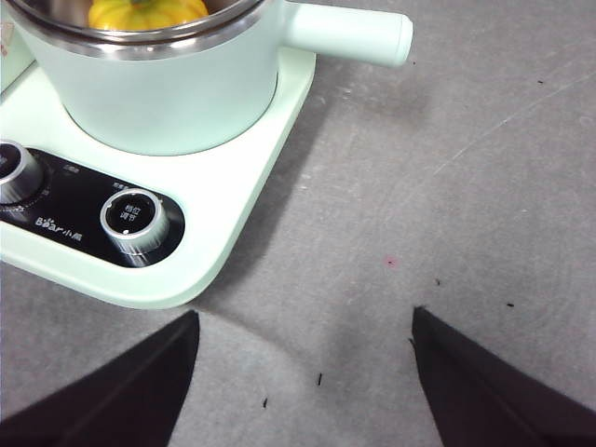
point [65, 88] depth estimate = 24.1 cm.
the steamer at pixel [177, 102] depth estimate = 23.8 cm.
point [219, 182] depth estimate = 27.1 cm.
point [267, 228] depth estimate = 32.0 cm.
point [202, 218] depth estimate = 25.8 cm.
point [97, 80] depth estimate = 22.1 cm.
